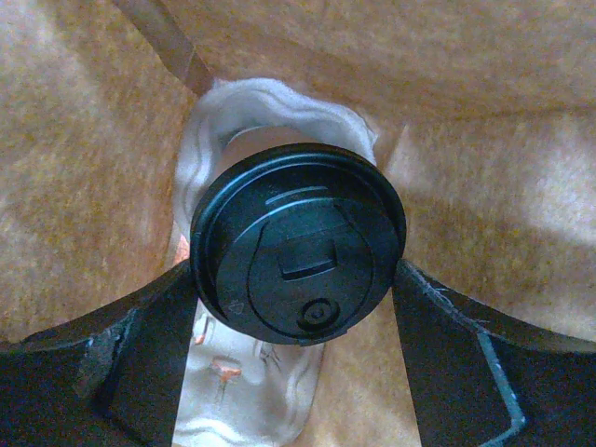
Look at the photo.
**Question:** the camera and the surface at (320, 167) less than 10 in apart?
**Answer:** Yes.

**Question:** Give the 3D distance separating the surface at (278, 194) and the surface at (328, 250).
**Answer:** 1.0 in.

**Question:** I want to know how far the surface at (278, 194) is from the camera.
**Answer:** 4.6 in.

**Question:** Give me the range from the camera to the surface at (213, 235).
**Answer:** 4.9 in.

